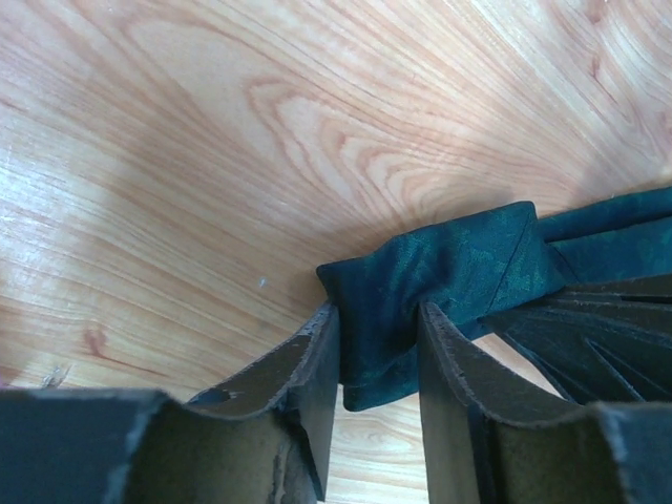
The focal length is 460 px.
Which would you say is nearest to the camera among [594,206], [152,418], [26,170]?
[152,418]

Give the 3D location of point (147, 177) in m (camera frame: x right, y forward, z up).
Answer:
(-0.048, 0.123, 0.019)

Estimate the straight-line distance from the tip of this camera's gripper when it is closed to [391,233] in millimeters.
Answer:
27

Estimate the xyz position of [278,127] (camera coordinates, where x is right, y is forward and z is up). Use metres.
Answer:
(-0.016, 0.133, 0.036)

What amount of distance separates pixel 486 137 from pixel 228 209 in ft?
0.320

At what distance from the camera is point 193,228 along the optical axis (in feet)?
0.426

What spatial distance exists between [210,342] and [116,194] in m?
0.049

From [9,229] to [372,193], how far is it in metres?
0.097

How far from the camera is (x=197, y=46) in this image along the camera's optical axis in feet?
0.394

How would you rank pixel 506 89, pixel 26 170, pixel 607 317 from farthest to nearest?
1. pixel 506 89
2. pixel 607 317
3. pixel 26 170

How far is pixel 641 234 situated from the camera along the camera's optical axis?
0.198 metres

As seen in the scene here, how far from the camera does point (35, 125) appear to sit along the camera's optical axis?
0.111 m

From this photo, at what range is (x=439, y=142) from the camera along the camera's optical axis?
0.157 m

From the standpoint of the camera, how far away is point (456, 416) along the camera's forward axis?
0.064 metres

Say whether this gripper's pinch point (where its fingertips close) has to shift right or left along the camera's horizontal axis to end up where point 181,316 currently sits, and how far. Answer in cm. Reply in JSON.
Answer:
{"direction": "left", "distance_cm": 5.8}

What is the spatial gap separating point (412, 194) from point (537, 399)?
0.098 meters

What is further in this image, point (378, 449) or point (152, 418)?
point (378, 449)

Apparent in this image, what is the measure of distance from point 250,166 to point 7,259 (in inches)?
2.43

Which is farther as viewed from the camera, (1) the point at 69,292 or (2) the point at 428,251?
(2) the point at 428,251

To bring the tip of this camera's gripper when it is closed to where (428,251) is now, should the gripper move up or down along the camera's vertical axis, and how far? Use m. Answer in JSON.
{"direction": "up", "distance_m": 0.019}

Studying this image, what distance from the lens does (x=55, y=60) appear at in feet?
0.358

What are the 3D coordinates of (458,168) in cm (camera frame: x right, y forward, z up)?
(4.5, 16.3, 3.1)

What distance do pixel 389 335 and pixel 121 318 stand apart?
0.076m

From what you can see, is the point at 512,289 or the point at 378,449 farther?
the point at 378,449

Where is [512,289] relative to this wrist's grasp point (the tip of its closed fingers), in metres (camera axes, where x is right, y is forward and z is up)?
(0.048, 0.005, 0.005)

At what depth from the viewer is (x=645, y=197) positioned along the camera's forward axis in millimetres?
207

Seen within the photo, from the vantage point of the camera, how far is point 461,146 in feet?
0.530
